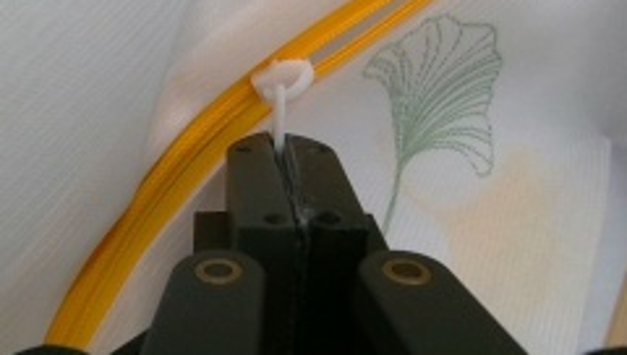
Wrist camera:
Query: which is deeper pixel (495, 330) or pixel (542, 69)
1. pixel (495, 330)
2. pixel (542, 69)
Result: 2. pixel (542, 69)
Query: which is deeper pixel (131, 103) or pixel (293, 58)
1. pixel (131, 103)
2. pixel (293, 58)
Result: 2. pixel (293, 58)
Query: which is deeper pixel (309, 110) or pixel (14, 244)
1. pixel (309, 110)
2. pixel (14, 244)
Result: 1. pixel (309, 110)
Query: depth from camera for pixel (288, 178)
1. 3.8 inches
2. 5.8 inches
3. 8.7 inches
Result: 1. 3.8 inches
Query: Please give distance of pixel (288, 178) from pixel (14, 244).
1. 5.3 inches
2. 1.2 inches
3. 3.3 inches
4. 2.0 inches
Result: 4. 2.0 inches
